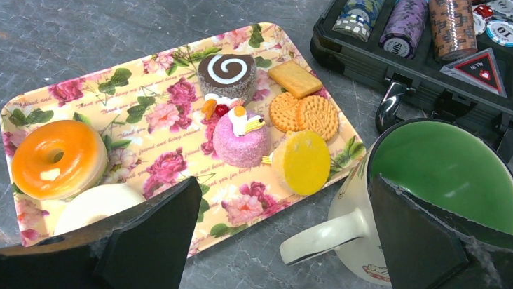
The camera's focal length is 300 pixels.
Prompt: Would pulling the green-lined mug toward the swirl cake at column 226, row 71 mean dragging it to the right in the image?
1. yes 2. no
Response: 2.

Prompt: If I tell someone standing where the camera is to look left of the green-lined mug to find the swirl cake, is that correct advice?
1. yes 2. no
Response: 1.

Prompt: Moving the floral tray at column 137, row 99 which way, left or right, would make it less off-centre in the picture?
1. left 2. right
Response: 2.

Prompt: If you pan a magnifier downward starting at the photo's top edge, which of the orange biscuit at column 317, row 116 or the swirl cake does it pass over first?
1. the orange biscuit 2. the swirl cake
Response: 2.

